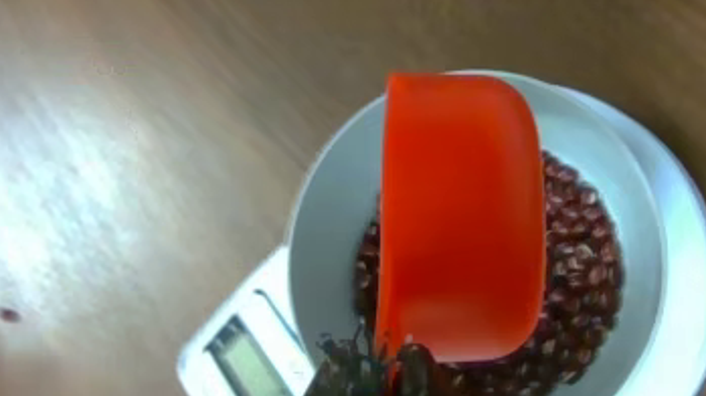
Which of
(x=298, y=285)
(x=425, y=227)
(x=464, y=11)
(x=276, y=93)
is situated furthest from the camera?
(x=276, y=93)

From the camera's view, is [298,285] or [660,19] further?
[660,19]

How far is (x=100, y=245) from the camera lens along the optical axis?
0.379 meters

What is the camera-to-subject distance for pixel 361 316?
245 millimetres

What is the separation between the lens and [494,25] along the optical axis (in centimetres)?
30.4

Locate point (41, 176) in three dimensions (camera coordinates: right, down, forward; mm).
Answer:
(-188, -14, 409)

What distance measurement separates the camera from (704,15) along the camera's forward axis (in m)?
0.265

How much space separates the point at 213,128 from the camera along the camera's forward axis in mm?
362

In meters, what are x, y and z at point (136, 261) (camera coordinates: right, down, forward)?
(-0.116, 0.034, 0.366)

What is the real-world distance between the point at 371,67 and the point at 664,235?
180 millimetres

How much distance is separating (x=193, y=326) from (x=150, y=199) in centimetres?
7.6

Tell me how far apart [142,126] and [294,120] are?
0.100 meters

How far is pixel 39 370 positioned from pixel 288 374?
169 millimetres

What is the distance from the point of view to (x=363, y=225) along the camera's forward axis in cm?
25.3

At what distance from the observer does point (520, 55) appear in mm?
297

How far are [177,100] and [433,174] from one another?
28.7 centimetres

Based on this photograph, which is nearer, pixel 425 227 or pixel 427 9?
pixel 425 227

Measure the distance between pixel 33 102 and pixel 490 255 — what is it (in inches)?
15.34

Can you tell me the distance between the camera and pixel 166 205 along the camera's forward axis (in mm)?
365

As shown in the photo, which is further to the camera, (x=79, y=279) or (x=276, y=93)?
(x=79, y=279)

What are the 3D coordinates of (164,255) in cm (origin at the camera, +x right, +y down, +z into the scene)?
(-9.9, 3.0, 35.9)

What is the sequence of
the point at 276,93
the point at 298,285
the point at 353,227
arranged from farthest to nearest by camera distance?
the point at 276,93 → the point at 353,227 → the point at 298,285

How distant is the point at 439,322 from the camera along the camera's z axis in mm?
116
